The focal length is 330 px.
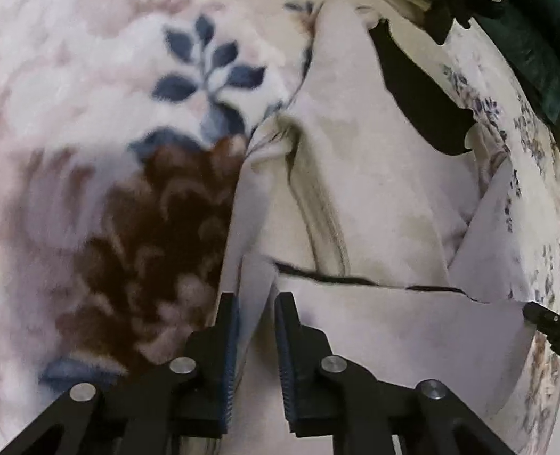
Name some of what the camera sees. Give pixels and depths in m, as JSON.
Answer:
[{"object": "pale cream garment", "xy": [379, 195], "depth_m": 0.197}, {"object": "floral fleece blanket", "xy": [11, 121], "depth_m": 0.106}]

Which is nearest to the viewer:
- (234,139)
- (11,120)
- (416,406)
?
(416,406)

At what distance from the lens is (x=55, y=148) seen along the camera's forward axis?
118 mm

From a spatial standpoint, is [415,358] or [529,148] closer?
[415,358]

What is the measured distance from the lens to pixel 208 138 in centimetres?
16.0

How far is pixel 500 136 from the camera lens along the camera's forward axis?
39.9 centimetres

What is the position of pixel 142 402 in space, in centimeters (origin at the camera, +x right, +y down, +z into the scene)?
(-3.2, 4.2, 6.5)

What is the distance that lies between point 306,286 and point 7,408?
0.155 metres

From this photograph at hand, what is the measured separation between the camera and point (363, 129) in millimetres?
202

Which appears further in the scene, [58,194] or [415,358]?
[415,358]

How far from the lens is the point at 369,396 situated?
70mm

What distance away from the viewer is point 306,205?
0.173 meters

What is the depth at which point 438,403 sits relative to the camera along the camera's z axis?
6.6 cm

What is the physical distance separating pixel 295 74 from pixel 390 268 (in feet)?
0.452

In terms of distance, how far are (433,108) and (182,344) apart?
1.001ft

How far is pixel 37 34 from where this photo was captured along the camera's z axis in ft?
0.371

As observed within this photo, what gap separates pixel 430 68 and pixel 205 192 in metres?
0.310

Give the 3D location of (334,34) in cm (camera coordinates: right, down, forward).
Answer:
(4.5, -14.6, 21.7)
